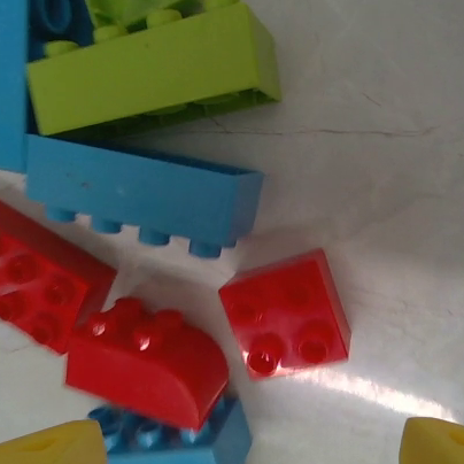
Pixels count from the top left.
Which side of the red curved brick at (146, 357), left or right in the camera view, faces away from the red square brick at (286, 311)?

left

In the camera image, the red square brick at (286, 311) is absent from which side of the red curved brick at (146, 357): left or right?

left

